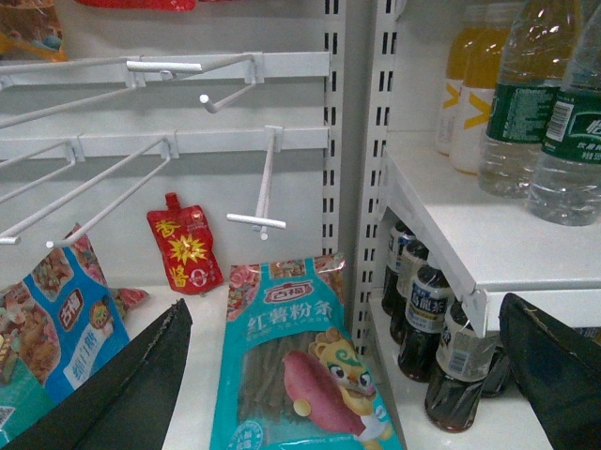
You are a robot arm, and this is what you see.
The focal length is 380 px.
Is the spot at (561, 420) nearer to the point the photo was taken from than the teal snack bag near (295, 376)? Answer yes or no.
Yes.
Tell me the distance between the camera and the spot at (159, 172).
Around 22.2 inches.
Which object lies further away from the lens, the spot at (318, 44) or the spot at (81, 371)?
The spot at (318, 44).
